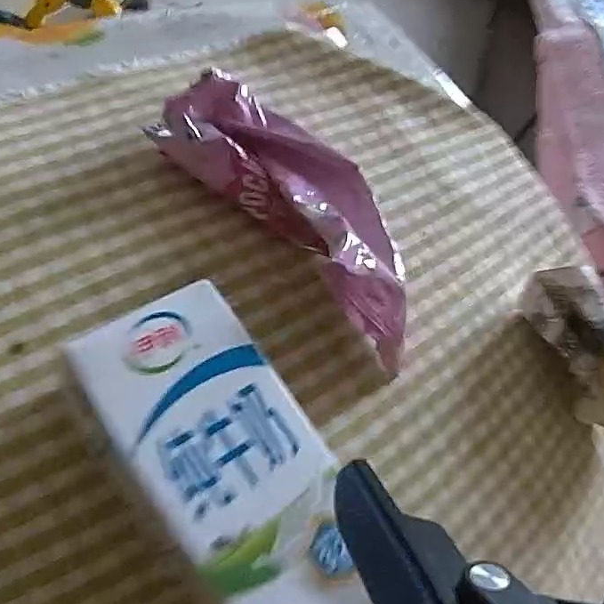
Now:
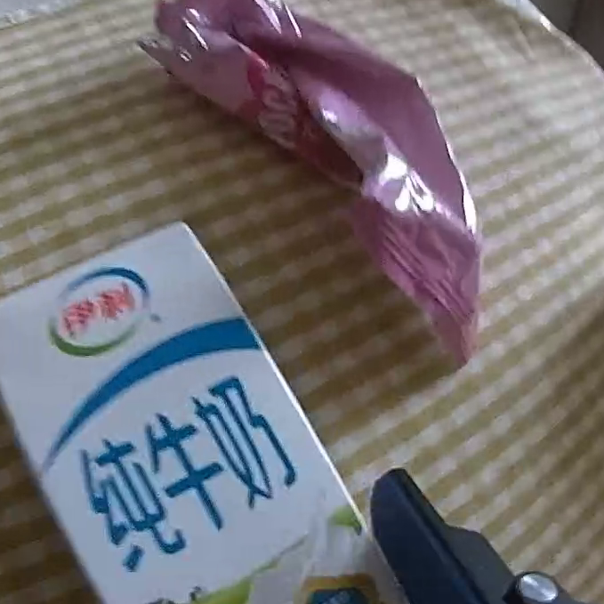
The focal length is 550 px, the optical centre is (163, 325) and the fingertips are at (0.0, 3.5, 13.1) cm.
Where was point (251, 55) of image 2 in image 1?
[232, 145]
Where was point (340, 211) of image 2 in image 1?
[300, 266]
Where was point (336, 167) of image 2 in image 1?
[297, 234]
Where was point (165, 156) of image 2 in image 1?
[166, 223]
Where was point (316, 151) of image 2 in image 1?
[281, 221]
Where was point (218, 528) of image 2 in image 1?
[253, 485]
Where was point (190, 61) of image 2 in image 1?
[185, 147]
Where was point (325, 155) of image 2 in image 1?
[288, 225]
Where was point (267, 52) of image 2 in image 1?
[244, 141]
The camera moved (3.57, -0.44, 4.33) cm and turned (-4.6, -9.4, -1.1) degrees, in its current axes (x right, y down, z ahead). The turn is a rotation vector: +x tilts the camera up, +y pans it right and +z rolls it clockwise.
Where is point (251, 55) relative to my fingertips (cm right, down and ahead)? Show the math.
Match in image 1: (232, 145)
Lens distortion: large, but it mostly cancels out here
Corrected for the turn = (232, 145) rotated by (4.6, 9.4, 1.1) degrees = (334, 89)
Shift in x = 334 - 251 = 83 px
Pixels from centre = 334 - 163 = 171 px
Depth = (focal length * move right - pixels from centre * move ahead) / shift = (550 * 3.57 - 171 * 4.33) / 83 = (1963.5 - 740.43) / 83 = 1223.07 / 83 = 14.7 cm
Right of the camera: about 2.6 cm
Down from the camera: about -8.0 cm
From the fingertips = (right, down, depth) - fingertips = (2.6, -8.0, 14.7) - (0.0, 3.5, 13.1) = (2.6, -11.5, 1.6) cm
Between the fingers? no
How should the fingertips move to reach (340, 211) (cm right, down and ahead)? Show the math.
Match in image 1: (300, 266)
Lens distortion: too large to triangulate
Depth by eye: about 16.0 cm
Right of the camera: about 5.4 cm
Down from the camera: about -3.5 cm
From the fingertips = (right, down, depth) - fingertips = (5.4, -3.5, 16.0) - (0.0, 3.5, 13.1) = (5.4, -7.0, 2.9) cm
Between the fingers? no
